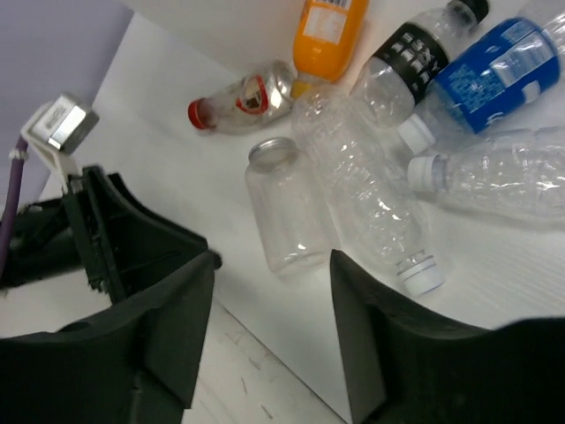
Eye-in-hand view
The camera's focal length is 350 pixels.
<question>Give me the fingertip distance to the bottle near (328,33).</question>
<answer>about 0.270 metres</answer>
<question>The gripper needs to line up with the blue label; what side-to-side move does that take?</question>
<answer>right by 0.165 metres</answer>
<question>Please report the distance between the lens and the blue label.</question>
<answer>about 0.247 metres</answer>
